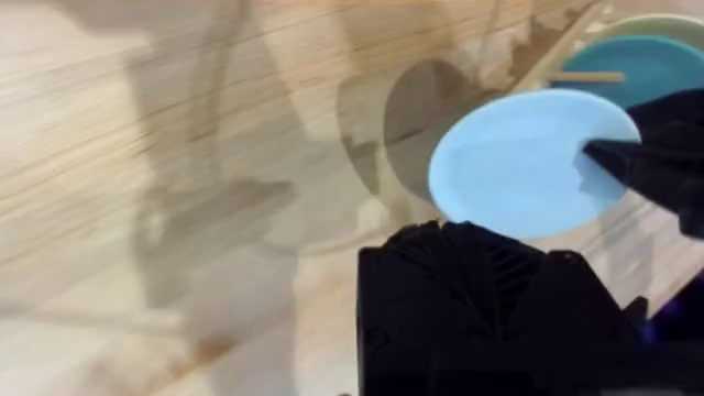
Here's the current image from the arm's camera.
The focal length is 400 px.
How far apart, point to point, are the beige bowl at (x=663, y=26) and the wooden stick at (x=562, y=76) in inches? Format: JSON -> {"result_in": 2.6}
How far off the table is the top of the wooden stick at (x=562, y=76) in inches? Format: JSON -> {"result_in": 2.6}
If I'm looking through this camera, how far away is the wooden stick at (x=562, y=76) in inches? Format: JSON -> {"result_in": 12.4}
